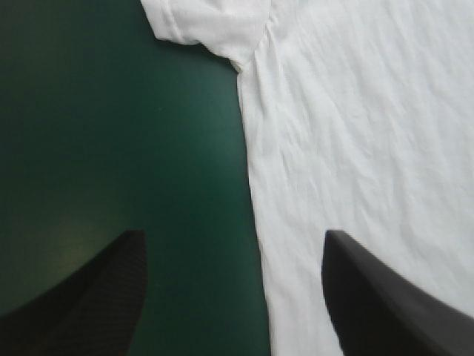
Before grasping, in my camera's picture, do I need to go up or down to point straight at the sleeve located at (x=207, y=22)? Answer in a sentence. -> Shift up.
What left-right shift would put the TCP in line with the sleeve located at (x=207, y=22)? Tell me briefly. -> 0.7 inches to the left or so.
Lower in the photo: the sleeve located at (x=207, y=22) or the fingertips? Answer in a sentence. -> The fingertips are lower in the photo.
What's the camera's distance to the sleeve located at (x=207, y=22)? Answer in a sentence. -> It's roughly 10.4 inches from the lens.
